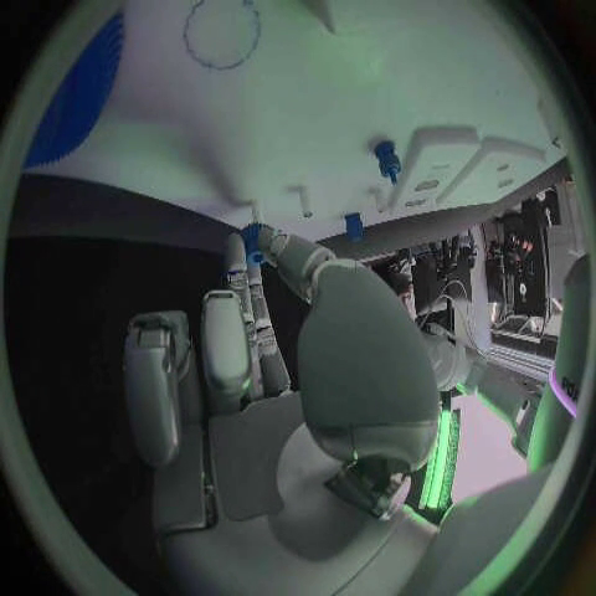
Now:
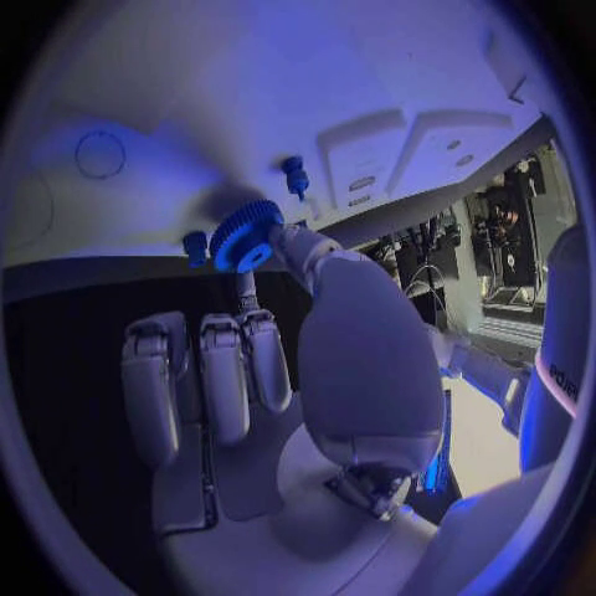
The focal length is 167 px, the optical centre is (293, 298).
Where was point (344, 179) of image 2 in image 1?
[417, 177]
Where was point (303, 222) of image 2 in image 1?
[358, 215]
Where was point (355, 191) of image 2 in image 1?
[419, 192]
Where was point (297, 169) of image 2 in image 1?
[390, 153]
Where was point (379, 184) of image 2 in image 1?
[438, 190]
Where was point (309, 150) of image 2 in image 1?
[403, 141]
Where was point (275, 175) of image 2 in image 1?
[365, 154]
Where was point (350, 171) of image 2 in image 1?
[425, 171]
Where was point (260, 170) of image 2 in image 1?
[358, 143]
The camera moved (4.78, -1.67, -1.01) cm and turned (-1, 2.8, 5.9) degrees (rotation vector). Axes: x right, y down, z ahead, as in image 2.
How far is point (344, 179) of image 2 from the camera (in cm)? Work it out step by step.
Match in image 1: (417, 177)
Lens distortion: too large to triangulate
Estimated depth: about 11.3 cm
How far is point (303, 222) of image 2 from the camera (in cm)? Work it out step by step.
Match in image 1: (358, 215)
Lens distortion: too large to triangulate
Estimated depth: about 19.2 cm
